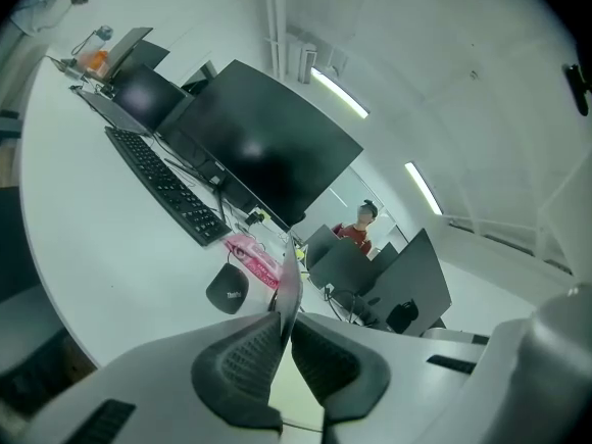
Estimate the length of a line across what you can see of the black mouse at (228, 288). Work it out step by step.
True size ≈ 5.3 cm
Endpoints: (214, 278), (244, 300)
Size in the image = √((244 − 214)² + (300 − 278)²) = 37 px
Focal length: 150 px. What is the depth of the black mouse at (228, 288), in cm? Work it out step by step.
Depth = focal length × true size ÷ size in the image = 150 × 5.3 ÷ 37 = 21.5 cm
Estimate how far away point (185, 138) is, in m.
0.49
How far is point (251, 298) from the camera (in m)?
0.27
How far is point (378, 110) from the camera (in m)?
2.56
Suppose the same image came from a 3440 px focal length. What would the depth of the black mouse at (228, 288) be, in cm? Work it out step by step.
Depth = focal length × true size ÷ size in the image = 3440 × 5.3 ÷ 37 = 492.8 cm
